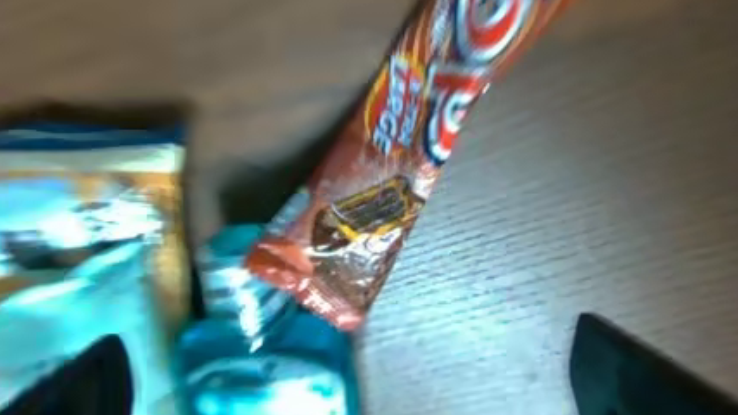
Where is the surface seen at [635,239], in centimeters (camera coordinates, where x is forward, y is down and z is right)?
(21.8, 1.2, 10.0)

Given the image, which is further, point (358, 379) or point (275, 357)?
point (358, 379)

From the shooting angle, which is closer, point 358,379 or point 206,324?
point 206,324

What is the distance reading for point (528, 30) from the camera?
169 mm

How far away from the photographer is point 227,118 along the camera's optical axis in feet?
0.684

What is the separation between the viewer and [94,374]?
0.271 feet

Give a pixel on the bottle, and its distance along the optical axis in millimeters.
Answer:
(273, 407), 213 millimeters

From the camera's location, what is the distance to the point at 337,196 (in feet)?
0.633

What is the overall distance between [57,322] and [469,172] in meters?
0.156

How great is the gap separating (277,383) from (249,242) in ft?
0.176

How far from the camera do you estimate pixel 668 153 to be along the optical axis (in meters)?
0.204

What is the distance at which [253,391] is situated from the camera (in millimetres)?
212

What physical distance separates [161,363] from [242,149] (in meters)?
0.084

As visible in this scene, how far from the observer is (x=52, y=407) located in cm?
7.1

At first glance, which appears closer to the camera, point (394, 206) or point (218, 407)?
point (394, 206)

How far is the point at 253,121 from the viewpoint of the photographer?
0.683 ft

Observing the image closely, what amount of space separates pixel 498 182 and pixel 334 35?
8.1cm

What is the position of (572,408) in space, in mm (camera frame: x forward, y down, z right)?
(250, 86, 87)

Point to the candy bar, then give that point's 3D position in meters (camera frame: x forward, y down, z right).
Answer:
(465, 70), at (0.176, -0.043, 0.030)
